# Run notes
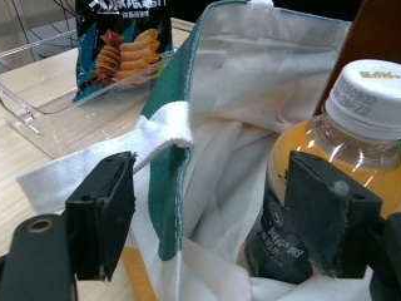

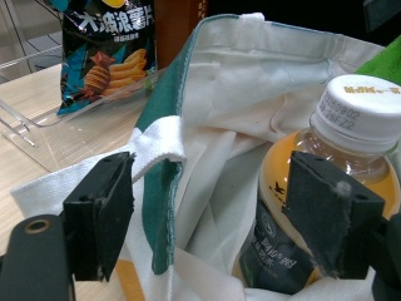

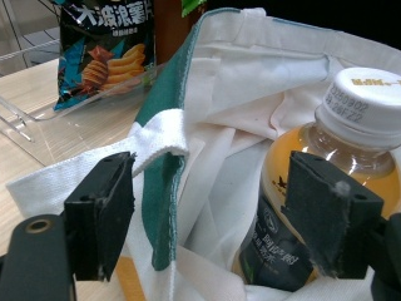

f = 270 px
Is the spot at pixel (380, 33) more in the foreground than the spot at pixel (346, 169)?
Nope
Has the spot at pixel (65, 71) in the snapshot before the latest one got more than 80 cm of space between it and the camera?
Nope
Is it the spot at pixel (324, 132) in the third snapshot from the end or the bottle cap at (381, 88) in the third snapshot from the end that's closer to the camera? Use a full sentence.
Measured from the camera, the closer of the spot at pixel (324, 132) in the third snapshot from the end and the bottle cap at (381, 88) in the third snapshot from the end is the bottle cap at (381, 88) in the third snapshot from the end.
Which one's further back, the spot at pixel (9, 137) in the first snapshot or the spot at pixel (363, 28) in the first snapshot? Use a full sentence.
Comparing the spot at pixel (363, 28) in the first snapshot and the spot at pixel (9, 137) in the first snapshot, the more distant object is the spot at pixel (9, 137) in the first snapshot.
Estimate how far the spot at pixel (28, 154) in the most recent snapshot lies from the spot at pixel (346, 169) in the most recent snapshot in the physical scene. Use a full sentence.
As the crow flies, the spot at pixel (346, 169) in the most recent snapshot to the spot at pixel (28, 154) in the most recent snapshot is 31.3 cm.
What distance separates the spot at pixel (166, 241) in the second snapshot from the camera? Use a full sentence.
The camera is separated from the spot at pixel (166, 241) in the second snapshot by 9.9 cm.
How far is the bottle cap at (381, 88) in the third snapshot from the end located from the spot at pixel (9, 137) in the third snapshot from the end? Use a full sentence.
From the bottle cap at (381, 88) in the third snapshot from the end to the spot at pixel (9, 137) in the third snapshot from the end it is 36.3 cm.
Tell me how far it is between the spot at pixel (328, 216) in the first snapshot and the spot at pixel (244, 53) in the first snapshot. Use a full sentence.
Going straight from the spot at pixel (328, 216) in the first snapshot to the spot at pixel (244, 53) in the first snapshot covers 20.0 cm.
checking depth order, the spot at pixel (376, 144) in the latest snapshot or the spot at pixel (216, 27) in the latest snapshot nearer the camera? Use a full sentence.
Weighing the spot at pixel (376, 144) in the latest snapshot against the spot at pixel (216, 27) in the latest snapshot for camera distance, the nearer is the spot at pixel (376, 144) in the latest snapshot.
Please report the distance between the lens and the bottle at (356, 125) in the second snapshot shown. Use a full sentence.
From where the picture was taken, the bottle at (356, 125) in the second snapshot shown is about 9.7 cm away.
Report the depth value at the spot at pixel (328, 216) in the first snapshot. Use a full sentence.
The camera is separated from the spot at pixel (328, 216) in the first snapshot by 7.6 cm.
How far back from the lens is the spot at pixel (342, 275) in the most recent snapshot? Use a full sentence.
The distance between the lens and the spot at pixel (342, 275) in the most recent snapshot is 7.1 cm.
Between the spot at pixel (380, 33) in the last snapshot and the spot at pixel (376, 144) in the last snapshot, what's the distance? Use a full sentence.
The spot at pixel (380, 33) in the last snapshot and the spot at pixel (376, 144) in the last snapshot are 24.4 cm apart.
